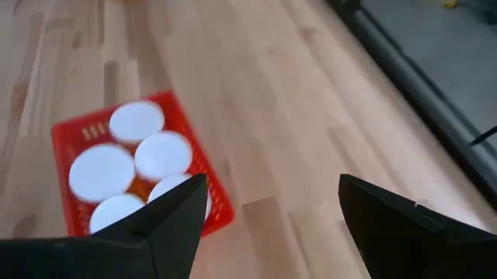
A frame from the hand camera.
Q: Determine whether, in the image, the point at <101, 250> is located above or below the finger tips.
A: below
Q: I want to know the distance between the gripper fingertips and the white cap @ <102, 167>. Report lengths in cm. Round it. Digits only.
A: 15
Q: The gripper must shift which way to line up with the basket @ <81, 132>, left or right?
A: left
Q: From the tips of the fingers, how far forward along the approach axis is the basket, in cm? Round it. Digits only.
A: 13
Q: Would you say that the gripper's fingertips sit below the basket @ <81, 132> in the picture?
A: yes
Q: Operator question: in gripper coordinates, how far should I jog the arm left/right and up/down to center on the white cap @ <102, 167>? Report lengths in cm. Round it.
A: 13 left, then 3 down
